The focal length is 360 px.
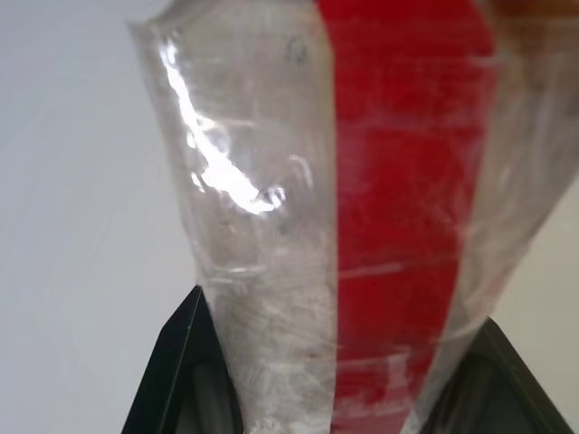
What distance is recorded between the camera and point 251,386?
0.070 metres

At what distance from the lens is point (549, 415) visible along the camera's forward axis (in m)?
0.061

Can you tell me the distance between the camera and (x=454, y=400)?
0.069 metres

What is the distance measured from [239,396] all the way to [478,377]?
47mm

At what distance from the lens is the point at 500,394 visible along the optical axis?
0.065 meters

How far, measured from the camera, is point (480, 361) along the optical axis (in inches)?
2.67

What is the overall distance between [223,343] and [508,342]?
57mm

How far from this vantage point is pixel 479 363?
0.068m

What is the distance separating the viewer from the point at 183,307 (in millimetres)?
73

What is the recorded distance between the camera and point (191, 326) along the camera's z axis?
0.068 metres

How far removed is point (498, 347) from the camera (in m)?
0.068

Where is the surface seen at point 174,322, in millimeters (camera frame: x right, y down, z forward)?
(-23, 21, 70)

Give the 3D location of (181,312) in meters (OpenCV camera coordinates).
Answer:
(-0.022, 0.019, 0.072)

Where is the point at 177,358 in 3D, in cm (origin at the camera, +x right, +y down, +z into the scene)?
(-2.0, 2.5, 6.3)
